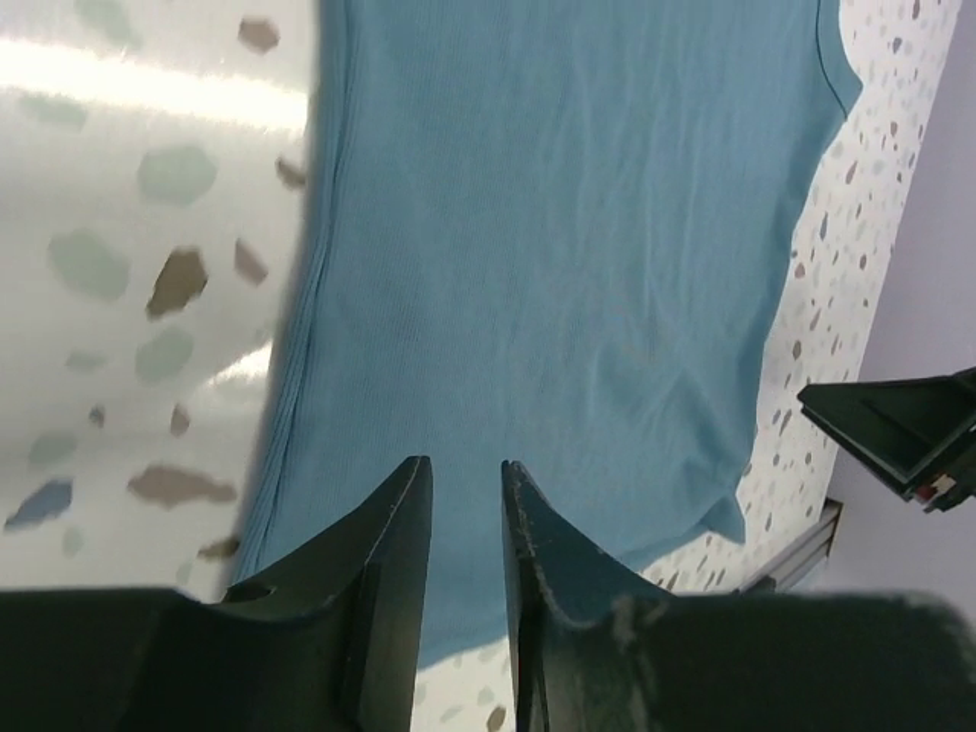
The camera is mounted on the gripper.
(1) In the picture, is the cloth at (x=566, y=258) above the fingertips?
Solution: Yes
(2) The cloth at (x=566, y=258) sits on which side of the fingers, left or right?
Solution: Right
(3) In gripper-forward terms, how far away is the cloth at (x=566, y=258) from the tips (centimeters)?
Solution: Roughly 13.0 cm
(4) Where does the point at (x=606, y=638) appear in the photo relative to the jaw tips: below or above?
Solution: Below
